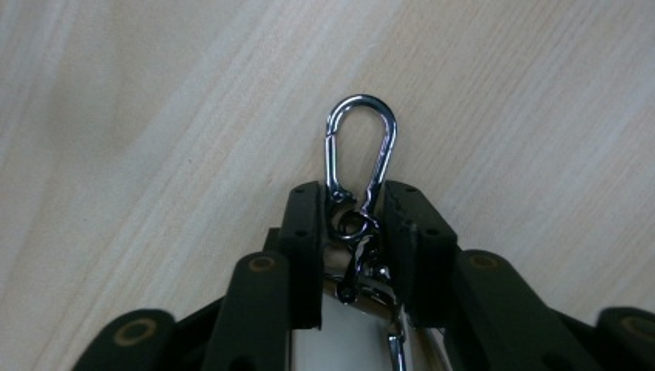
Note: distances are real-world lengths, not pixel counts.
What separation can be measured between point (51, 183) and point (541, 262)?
16.7 cm

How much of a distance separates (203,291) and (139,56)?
0.080 m

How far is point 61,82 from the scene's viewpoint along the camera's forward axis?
0.106m

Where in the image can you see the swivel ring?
(351, 224)

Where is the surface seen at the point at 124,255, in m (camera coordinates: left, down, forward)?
(0.070, 0.024, 0.114)

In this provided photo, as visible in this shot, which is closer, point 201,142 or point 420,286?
point 420,286

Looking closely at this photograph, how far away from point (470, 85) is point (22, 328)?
0.174 m

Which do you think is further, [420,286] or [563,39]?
[563,39]

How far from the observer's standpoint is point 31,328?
0.118 meters

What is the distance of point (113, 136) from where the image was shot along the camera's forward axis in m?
0.109

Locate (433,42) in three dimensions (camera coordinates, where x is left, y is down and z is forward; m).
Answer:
(-0.033, -0.045, 0.105)

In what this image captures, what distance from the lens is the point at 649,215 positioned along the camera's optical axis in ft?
0.367

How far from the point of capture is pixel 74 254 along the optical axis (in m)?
0.114

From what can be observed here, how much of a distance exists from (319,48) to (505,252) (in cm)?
9.2

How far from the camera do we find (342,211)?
93 millimetres

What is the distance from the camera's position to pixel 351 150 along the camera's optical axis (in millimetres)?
109

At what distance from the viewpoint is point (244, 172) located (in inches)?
4.34

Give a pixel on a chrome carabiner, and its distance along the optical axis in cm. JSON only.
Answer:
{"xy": [360, 152], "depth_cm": 10.9}
